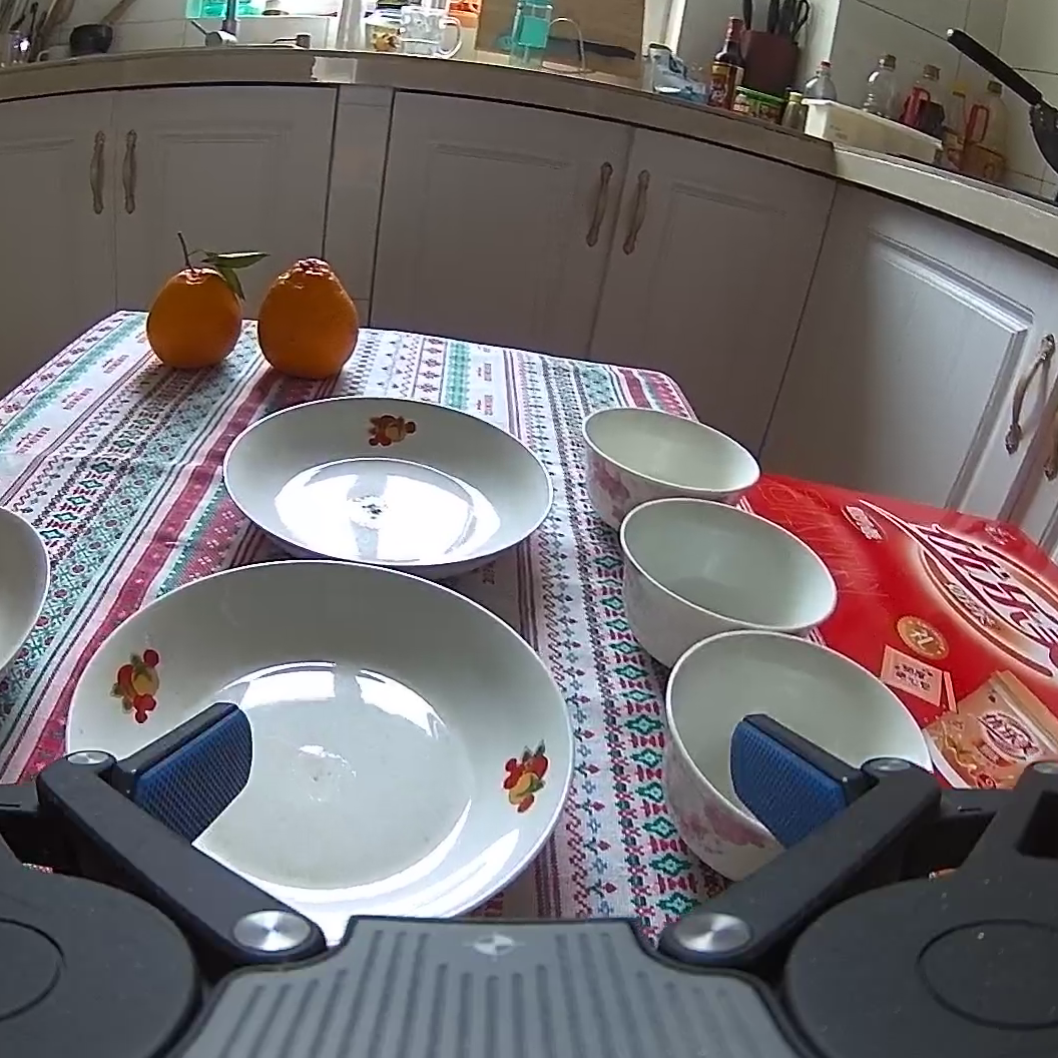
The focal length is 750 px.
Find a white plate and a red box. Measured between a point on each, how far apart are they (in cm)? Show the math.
White plate: at (410, 486), depth ~ 44.7 cm
Red box: at (1011, 671), depth ~ 40.2 cm
Difference across the image ~ 41.0 cm
Depth difference = 44.7 - 40.2 = 4.5 cm
Distance = sqrt(difference across the image**2 + depth difference**2) = sqrt(41.0**2 + 4.5**2) = 41.2 cm
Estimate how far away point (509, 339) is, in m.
1.229
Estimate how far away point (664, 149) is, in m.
1.049
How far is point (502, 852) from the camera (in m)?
0.227
